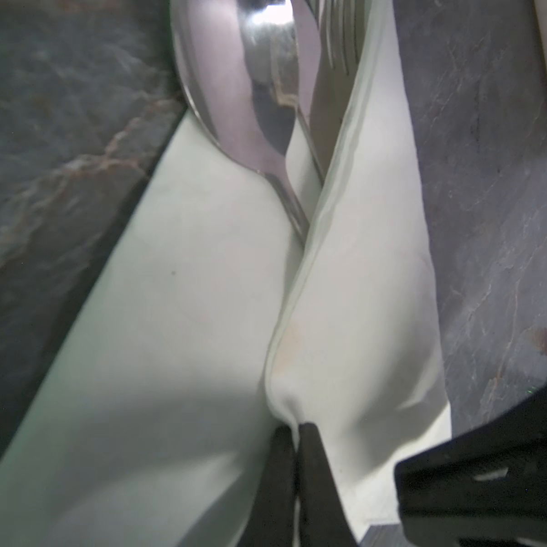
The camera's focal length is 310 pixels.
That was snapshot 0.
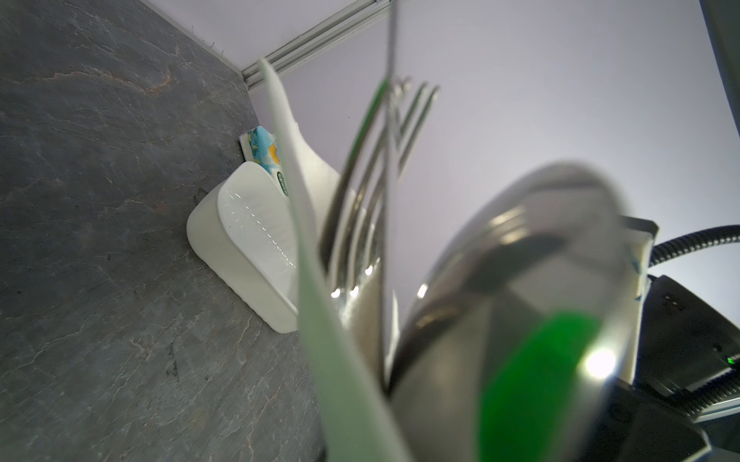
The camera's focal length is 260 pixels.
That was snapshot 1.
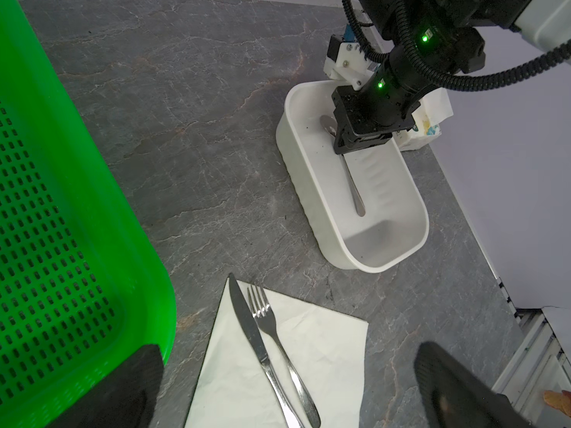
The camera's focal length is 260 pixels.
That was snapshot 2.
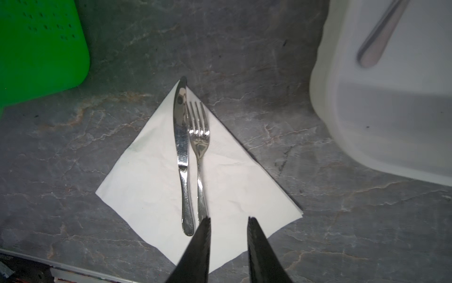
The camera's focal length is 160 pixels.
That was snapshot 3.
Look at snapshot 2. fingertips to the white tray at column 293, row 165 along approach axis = 27.7 cm
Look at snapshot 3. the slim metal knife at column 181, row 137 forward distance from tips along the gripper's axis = 9.9 cm
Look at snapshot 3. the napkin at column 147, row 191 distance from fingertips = 15.8 cm
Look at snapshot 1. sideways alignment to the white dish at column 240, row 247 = left 15.0 cm
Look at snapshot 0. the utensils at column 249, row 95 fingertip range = 9.4 cm
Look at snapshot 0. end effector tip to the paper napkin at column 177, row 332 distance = 5.0 cm
